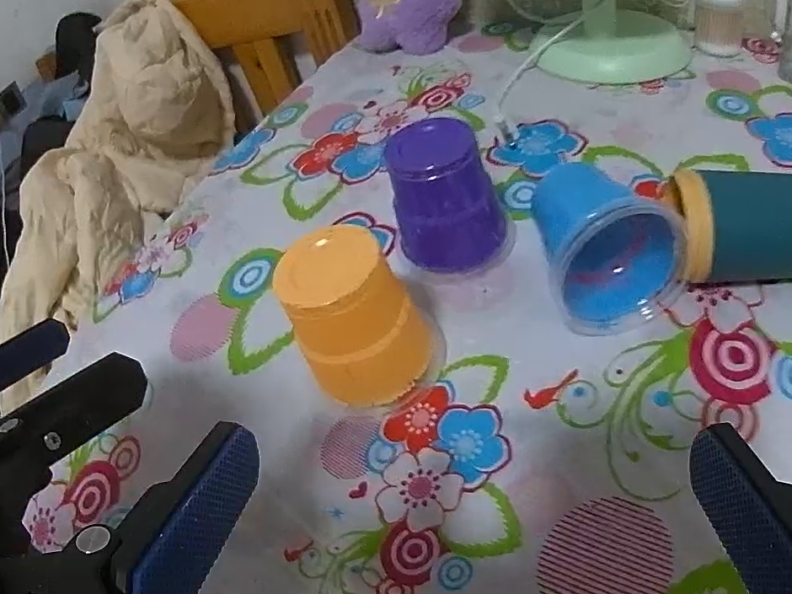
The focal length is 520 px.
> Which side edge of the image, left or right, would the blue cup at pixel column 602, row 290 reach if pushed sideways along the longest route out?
left
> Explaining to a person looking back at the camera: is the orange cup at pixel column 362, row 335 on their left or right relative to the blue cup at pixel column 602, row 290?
right
